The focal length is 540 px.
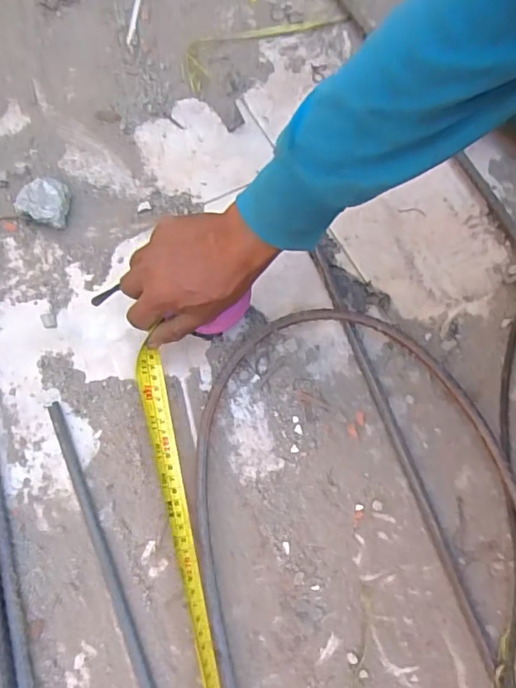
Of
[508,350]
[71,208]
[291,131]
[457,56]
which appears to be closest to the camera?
[457,56]

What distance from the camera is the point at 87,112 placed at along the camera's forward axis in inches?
24.62

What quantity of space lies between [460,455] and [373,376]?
0.344ft

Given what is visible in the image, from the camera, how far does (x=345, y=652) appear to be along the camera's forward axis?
418mm

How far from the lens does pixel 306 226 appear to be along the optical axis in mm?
402

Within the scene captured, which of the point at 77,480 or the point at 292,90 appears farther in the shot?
the point at 292,90

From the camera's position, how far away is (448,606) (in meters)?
0.432

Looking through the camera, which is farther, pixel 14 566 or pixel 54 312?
pixel 54 312

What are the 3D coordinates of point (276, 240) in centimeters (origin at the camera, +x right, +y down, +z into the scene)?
(1.4, -7.8, 40.9)

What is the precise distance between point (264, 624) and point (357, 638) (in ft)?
0.251

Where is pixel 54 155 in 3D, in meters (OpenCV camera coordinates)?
(-0.225, -0.206, 0.605)

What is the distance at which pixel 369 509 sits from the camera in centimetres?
45.7

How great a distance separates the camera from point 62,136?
0.613m

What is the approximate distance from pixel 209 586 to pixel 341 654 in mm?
119

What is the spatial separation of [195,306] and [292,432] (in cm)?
14.5

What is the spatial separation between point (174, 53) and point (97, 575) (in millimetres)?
577

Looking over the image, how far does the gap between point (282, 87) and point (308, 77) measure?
33mm

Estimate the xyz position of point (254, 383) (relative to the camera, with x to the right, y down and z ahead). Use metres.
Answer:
(-0.003, 0.037, 0.502)

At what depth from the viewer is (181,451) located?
46.5 cm

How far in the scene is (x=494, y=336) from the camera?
523mm

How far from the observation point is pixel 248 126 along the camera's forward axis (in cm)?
62.3

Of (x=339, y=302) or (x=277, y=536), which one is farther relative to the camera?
(x=339, y=302)

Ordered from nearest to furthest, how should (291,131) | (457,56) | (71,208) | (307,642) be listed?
(457,56)
(291,131)
(307,642)
(71,208)
